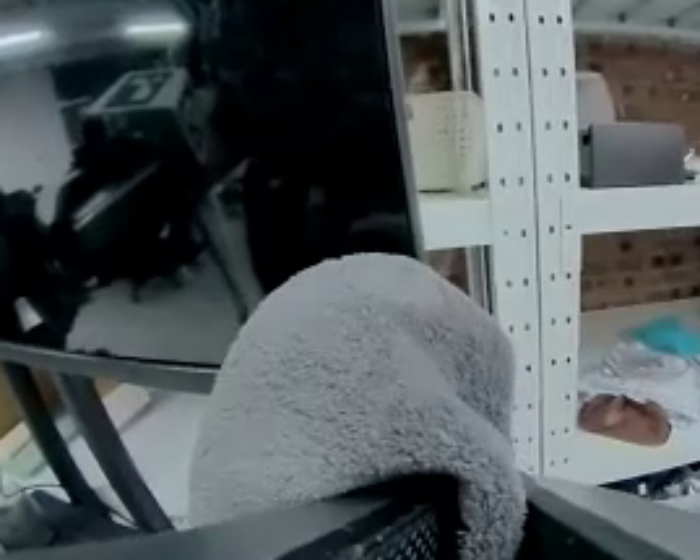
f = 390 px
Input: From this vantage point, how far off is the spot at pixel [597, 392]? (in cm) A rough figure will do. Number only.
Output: 59
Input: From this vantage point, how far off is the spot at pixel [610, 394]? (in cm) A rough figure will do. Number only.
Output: 56
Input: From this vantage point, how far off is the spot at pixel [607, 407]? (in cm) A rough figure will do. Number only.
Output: 55
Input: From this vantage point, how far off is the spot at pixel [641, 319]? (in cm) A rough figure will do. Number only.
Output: 91
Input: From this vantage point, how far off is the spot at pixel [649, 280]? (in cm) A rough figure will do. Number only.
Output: 102
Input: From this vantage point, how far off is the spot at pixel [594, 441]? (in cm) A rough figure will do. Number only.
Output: 56
